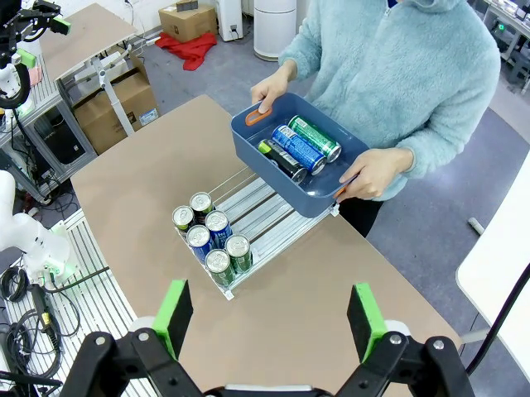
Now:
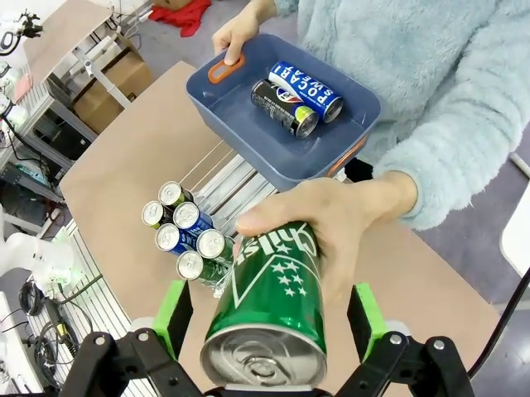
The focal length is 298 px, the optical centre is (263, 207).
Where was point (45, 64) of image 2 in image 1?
[62, 63]
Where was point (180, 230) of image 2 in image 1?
[211, 232]
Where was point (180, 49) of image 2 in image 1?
[181, 80]
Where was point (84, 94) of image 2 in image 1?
[86, 102]
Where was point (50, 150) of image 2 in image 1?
[44, 147]
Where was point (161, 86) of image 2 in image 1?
[184, 112]
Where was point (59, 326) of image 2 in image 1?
[44, 315]
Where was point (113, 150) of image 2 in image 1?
[132, 158]
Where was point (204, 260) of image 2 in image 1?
[231, 258]
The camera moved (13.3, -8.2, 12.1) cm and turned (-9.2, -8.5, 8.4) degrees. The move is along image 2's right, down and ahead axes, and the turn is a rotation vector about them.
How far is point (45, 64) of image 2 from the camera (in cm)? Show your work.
Same point in image 1: (62, 63)
Lens distortion: too large to triangulate
Estimated depth ≈ 122.5 cm
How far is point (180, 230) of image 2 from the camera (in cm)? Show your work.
Same point in image 1: (211, 232)
Lens distortion: small
Corrected for the turn = (211, 232) rotated by (9.2, 8.5, -8.4) degrees = (256, 188)
Disparity in x = 256 − 180 = 76 px
Pixels from centre = 256 − 263 = -7 px
Depth = (focal length × move right − pixels from centre × move ahead) / disparity = (298 × 13.3 − (-7) × 12.1) / 76 = (3963.4 − (-84.7)) / 76 = 4048.1 / 76 = 53.3 cm
